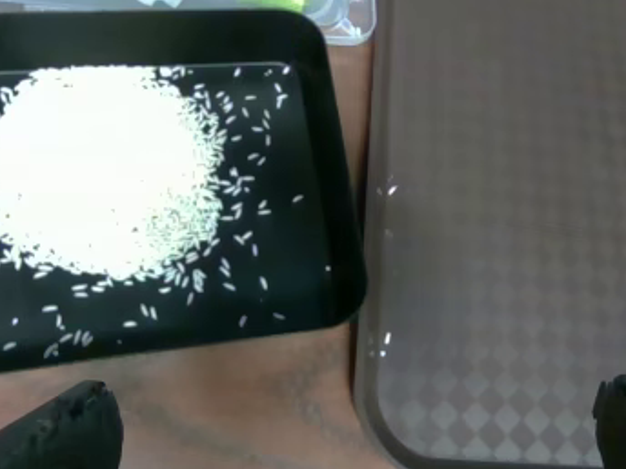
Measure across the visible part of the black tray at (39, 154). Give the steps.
Real span: about 18.5 cm
Edge pixels: (20, 16), (69, 361)
Apparent span = sqrt((69 - 20)^2 + (361 - 16)^2) = 348 px
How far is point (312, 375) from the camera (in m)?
0.31
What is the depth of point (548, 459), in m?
0.32
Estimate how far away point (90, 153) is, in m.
0.33
